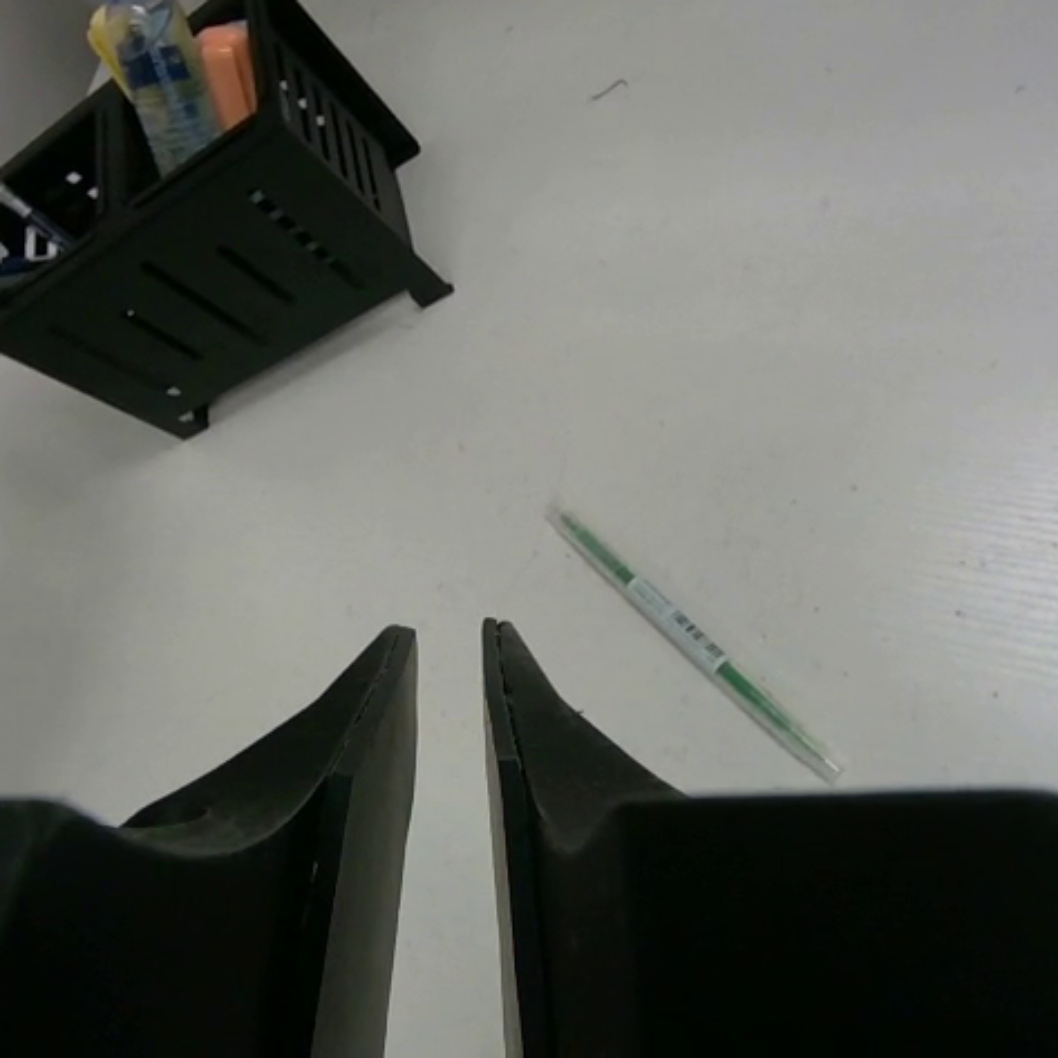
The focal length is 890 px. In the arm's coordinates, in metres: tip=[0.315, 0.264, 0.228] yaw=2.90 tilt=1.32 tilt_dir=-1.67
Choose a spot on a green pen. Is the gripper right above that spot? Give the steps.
Green pen: pixel (638, 589)
Where the gripper would land: (751, 776)
Gap right in the image ~ -0.033 m
Gap up in the image ~ 0.073 m
Image right, in the arm's axes = (cos(yaw), sin(yaw)) = (cos(2.90), sin(2.90)) = (-0.971, 0.239)
Image up, in the arm's axes = (-sin(yaw), cos(yaw)) = (-0.239, -0.971)
Move = gap right * image right + gap up * image up = -0.033 * (-0.971, 0.239) + 0.073 * (-0.239, -0.971) = (0.015, -0.079) m
Goal = tip + move = (0.315, 0.264) + (0.015, -0.079) = (0.330, 0.185) m
Distance to move = sqrt(0.015**2 + (-0.079)**2) = 0.080 m
Lined up (within 0.02 m)? 0.080 >= 0.02, so no
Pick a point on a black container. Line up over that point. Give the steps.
Black container: pixel (215, 269)
Where the gripper would land: (751, 776)
Gap right in the image ~ -0.185 m
Gap up in the image ~ 0.223 m
Image right, in the arm's axes = (cos(yaw), sin(yaw)) = (cos(2.90), sin(2.90)) = (-0.971, 0.239)
Image up, in the arm's axes = (-sin(yaw), cos(yaw)) = (-0.239, -0.971)
Move = gap right * image right + gap up * image up = -0.185 * (-0.971, 0.239) + 0.223 * (-0.239, -0.971) = (0.126, -0.261) m
Goal = tip + move = (0.315, 0.264) + (0.126, -0.261) = (0.441, 0.003) m
Distance to move = sqrt(0.126**2 + (-0.261)**2) = 0.290 m
Lined up before the move (within 0.02 m)? 0.290 >= 0.02, so no
